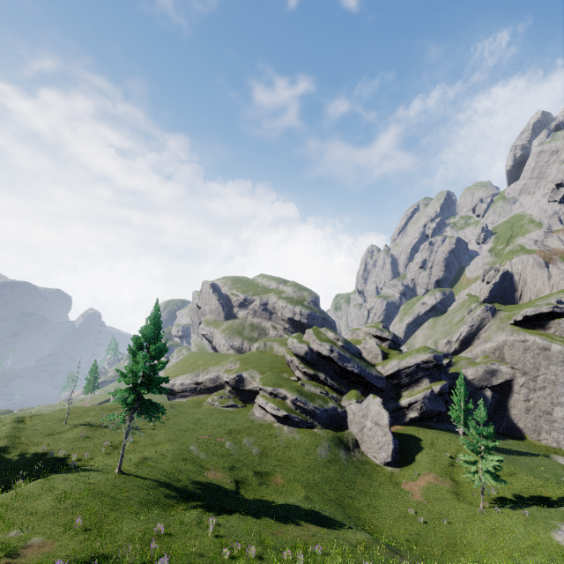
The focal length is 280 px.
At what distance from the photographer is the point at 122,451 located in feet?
82.4

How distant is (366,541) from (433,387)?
107ft

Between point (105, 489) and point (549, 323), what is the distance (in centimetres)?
6907

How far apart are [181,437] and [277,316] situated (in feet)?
150

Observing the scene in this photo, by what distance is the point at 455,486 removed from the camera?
34812 millimetres

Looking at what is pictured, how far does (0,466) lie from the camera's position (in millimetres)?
25922

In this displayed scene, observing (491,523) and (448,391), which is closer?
(491,523)

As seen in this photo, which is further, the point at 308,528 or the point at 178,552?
the point at 308,528

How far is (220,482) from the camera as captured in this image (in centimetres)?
2728

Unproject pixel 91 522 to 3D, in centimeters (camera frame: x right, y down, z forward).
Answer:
(-1213, 1526, 1792)

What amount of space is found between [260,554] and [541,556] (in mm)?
21557

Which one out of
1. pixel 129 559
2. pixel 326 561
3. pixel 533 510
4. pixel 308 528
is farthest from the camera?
pixel 533 510

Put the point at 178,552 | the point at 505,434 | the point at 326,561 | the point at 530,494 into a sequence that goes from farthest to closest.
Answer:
the point at 505,434, the point at 530,494, the point at 326,561, the point at 178,552

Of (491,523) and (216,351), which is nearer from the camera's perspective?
(491,523)

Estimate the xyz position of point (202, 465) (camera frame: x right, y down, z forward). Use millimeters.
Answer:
(-8352, 19241, 29531)

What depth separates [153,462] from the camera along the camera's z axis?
28.4 m

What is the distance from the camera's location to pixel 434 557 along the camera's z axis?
24891 millimetres

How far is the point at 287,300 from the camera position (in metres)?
78.4

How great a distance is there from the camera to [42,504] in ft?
62.0

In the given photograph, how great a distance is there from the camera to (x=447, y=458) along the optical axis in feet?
130

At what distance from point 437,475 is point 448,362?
83.9 ft

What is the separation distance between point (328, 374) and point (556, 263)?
66.1 m

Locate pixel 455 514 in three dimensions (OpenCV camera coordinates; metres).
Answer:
(18.51, 24.82, 30.14)
